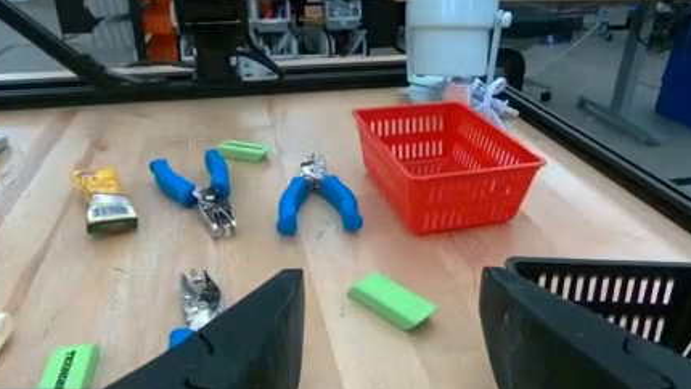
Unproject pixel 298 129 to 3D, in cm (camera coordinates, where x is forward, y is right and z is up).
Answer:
(60.0, -5.5, 7.5)

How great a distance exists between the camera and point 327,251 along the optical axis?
1.253 feet

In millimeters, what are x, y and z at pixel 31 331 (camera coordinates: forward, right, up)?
(308, -189, -82)

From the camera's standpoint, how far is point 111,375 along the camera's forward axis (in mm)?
280

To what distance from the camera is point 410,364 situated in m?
0.288

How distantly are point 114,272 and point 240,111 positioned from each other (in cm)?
33.6

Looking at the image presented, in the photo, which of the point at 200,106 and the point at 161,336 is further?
the point at 200,106

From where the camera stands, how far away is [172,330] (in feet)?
0.982

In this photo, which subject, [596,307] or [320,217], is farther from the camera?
[320,217]

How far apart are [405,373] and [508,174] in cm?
18.0

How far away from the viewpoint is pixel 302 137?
580 mm

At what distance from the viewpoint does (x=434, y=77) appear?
2.137ft

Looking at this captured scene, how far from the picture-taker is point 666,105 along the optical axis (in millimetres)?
3033

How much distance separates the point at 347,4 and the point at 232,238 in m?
1.891

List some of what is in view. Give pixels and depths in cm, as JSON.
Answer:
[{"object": "green block", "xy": [391, 301], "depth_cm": 32.4}]

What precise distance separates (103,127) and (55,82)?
144 millimetres

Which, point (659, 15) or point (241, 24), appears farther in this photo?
point (659, 15)

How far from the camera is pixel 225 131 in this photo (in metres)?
0.595
